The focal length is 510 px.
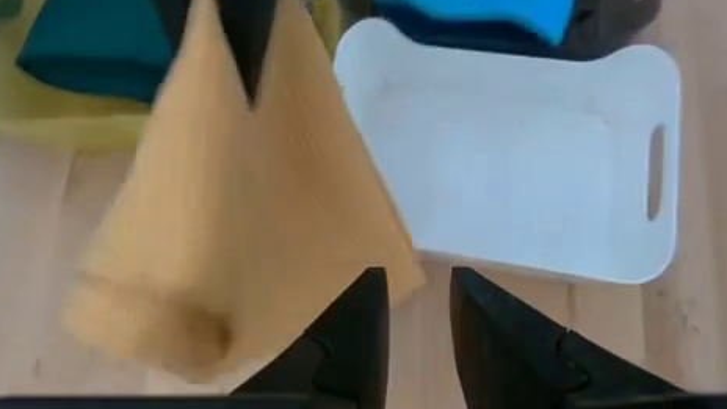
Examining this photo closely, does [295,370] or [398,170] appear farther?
[398,170]

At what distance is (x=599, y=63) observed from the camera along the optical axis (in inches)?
11.98

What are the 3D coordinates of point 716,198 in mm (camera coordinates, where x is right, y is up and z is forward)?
(235, 4, 334)

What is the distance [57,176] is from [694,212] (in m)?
0.464

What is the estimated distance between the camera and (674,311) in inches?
12.61

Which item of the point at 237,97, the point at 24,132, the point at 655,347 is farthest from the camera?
the point at 24,132

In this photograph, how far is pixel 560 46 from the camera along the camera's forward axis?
0.309m

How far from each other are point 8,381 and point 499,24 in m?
0.413

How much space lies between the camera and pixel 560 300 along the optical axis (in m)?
0.330

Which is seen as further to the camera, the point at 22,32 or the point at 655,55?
the point at 22,32

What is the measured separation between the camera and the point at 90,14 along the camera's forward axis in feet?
1.095

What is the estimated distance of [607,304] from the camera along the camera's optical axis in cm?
32.6

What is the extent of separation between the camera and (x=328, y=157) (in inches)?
6.74

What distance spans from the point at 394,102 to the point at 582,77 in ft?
0.419

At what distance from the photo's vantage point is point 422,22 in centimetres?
32.4

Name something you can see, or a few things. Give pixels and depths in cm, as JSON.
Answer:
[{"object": "white bin", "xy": [519, 176], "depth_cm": 35.0}, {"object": "dark green cloth", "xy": [96, 16], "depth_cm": 33.3}, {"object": "orange-tan cloth", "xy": [237, 190], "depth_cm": 14.4}]

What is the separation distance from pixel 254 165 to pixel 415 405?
23.2cm

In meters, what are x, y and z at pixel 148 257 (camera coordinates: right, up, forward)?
(-0.054, -0.013, 0.128)
